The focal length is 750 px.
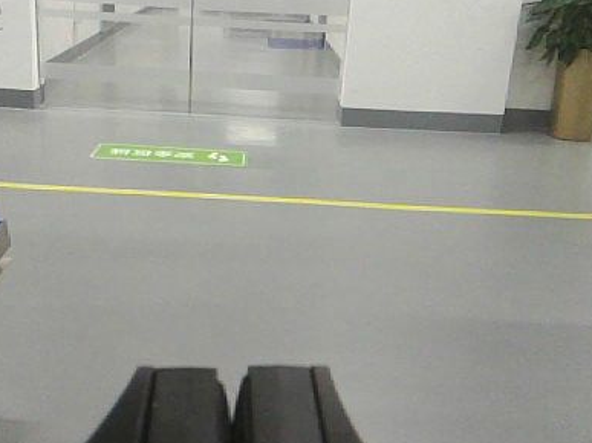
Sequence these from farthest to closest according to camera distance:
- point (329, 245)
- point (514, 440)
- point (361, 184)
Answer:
point (361, 184) > point (329, 245) > point (514, 440)

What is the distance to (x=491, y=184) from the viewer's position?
11.636 feet

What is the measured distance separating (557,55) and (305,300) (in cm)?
281.3

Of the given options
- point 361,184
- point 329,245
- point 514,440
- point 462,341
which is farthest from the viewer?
point 361,184

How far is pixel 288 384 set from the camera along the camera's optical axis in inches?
4.52

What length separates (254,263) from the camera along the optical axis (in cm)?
248.5

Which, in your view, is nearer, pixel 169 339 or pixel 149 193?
pixel 169 339

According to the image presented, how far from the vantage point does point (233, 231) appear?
2.740m

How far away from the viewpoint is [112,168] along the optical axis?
3342mm

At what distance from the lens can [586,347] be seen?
215.2 cm

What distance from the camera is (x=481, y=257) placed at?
106.49 inches

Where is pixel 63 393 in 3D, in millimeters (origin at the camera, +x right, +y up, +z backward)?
(-533, -397, -1706)

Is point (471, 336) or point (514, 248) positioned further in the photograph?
point (514, 248)

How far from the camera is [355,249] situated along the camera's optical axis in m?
2.674

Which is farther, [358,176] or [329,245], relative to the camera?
[358,176]

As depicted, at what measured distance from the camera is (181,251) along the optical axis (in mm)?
2532

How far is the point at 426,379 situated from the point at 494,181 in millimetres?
1879

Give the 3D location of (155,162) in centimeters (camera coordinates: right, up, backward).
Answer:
(-65.8, 27.7, -349.0)

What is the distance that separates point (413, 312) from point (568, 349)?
411mm

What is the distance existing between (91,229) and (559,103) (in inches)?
117.56

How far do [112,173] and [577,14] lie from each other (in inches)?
103.95

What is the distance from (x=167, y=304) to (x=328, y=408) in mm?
2093

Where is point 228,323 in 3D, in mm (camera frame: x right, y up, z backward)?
(-186, -283, -2091)
